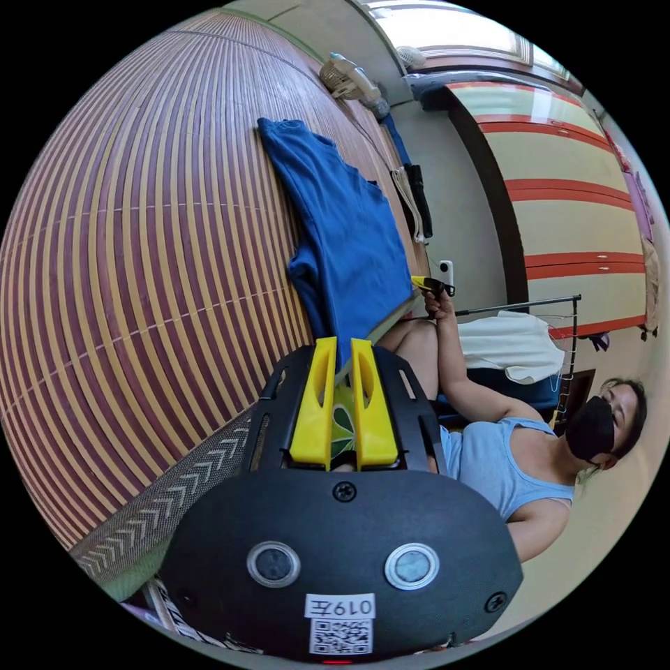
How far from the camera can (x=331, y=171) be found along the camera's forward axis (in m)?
0.300

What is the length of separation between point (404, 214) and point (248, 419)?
1340 mm

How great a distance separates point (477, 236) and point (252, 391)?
234.4cm

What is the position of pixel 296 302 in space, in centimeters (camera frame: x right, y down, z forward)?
(-5.4, -5.0, 24.2)

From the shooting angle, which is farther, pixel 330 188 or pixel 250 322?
pixel 330 188

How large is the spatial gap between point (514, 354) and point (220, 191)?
1429 mm

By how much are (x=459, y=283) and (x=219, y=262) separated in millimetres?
2336

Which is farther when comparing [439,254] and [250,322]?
[439,254]

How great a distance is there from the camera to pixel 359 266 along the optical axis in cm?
38.0

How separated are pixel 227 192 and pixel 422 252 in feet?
5.584

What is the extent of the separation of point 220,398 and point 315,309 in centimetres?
15.3

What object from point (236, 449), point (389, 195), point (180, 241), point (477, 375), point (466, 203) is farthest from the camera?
point (466, 203)

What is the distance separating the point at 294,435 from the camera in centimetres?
7.0

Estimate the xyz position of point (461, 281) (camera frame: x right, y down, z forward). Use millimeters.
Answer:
(1355, -666, 1871)

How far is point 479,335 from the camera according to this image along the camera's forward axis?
1.166 meters

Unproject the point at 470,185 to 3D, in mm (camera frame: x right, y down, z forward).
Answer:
(1339, -1585, 1340)

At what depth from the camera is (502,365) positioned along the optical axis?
0.928 metres

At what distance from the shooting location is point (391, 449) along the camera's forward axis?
64 mm

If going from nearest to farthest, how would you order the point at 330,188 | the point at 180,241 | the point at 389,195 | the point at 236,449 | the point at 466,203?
1. the point at 180,241
2. the point at 236,449
3. the point at 330,188
4. the point at 389,195
5. the point at 466,203

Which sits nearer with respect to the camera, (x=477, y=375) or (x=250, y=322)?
(x=250, y=322)

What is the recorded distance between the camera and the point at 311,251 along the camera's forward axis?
235 mm

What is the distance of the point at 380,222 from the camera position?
0.541m

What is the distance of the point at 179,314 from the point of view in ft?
0.401
